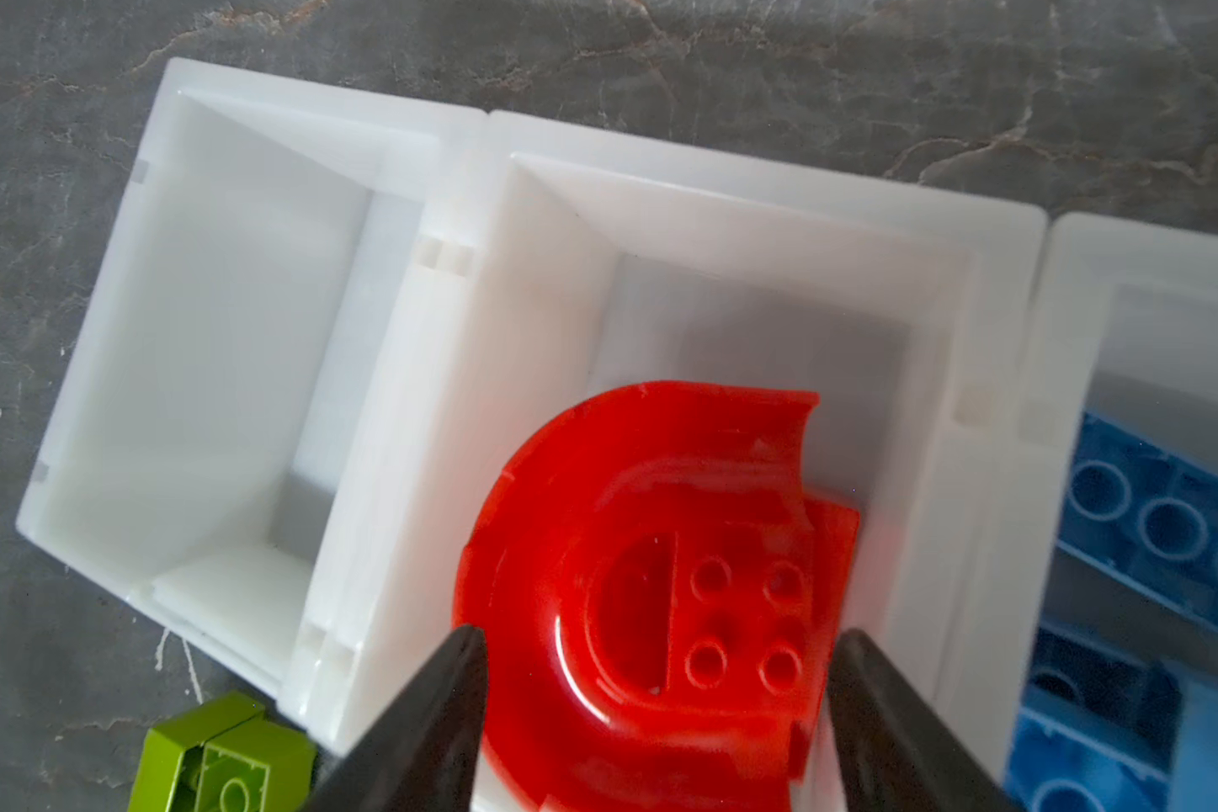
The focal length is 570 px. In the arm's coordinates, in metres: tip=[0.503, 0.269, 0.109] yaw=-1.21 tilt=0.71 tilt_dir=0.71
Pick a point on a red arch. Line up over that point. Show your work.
Red arch: at (640, 525)
Going straight down, the gripper lands at: (696, 604)
Offset right in the image ≈ -0.013 m
Offset up in the image ≈ 0.014 m
Image right, in the arm's axes = (cos(yaw), sin(yaw)) = (cos(-1.21), sin(-1.21)) = (0.353, -0.936)
Image up, in the arm's axes = (-sin(yaw), cos(yaw)) = (0.936, 0.353)
Move = offset right · image right + offset up · image up = -0.013 · (0.353, -0.936) + 0.014 · (0.936, 0.353) = (0.009, 0.017) m
Target = tip + move = (0.503, 0.269) + (0.009, 0.017) = (0.512, 0.286) m
Length of the move = √(0.009² + 0.017²) = 0.019 m
Lined up before the move (within 0.02 m)? 0.019 < 0.02, so yes
